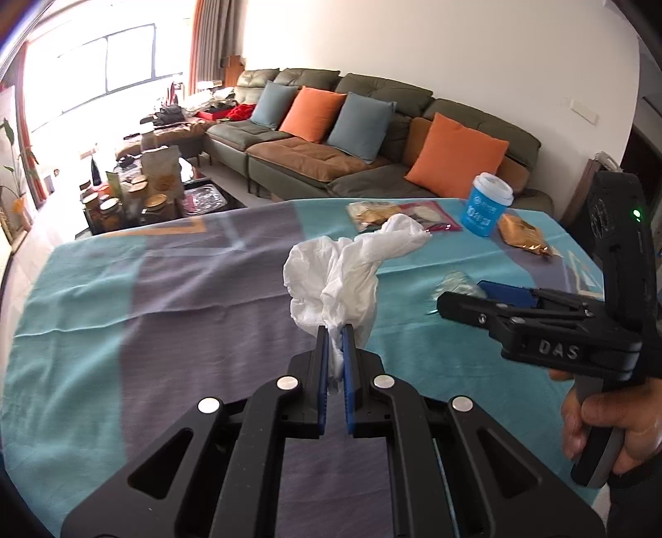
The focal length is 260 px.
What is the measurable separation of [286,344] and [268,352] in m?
0.013

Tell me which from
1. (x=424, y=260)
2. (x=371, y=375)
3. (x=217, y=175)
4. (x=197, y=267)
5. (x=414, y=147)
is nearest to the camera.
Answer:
(x=371, y=375)

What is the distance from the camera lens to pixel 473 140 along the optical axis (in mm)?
987

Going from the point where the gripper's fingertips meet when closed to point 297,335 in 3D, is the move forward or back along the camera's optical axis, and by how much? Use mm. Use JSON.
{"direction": "forward", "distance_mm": 43}

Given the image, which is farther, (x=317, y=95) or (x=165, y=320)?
(x=317, y=95)

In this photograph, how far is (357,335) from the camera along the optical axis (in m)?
0.120

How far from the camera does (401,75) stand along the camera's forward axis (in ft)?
4.527

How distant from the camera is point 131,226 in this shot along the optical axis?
0.726 metres

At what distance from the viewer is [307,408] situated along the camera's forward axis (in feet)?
0.223

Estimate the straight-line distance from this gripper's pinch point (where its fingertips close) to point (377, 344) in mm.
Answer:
60

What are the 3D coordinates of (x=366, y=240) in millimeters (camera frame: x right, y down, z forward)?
(19, -16, 147)

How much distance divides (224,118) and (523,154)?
7.961ft

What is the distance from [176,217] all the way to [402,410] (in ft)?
2.983

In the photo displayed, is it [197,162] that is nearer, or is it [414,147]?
[414,147]

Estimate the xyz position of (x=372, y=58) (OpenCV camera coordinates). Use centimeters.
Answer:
(30.0, -161.2, 144.6)

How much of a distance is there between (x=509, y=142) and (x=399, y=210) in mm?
1214

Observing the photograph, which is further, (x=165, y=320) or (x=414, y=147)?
(x=414, y=147)

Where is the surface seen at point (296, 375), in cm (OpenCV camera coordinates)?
(-1.3, 3.8, 8.3)

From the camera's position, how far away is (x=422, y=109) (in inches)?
51.09

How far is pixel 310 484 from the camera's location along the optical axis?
0.331ft

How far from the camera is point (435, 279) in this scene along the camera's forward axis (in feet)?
0.773

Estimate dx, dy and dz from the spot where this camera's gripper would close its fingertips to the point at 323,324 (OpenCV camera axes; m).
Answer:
(-0.005, -0.006, -0.004)

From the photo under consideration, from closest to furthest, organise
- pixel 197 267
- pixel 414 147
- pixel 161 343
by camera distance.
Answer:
pixel 161 343
pixel 197 267
pixel 414 147

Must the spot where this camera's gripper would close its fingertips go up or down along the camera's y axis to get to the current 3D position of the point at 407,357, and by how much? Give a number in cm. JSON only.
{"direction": "down", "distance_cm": 3.0}

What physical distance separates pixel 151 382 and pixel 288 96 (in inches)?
83.49

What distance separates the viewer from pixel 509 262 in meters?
0.278

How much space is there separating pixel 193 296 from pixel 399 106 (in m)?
1.621
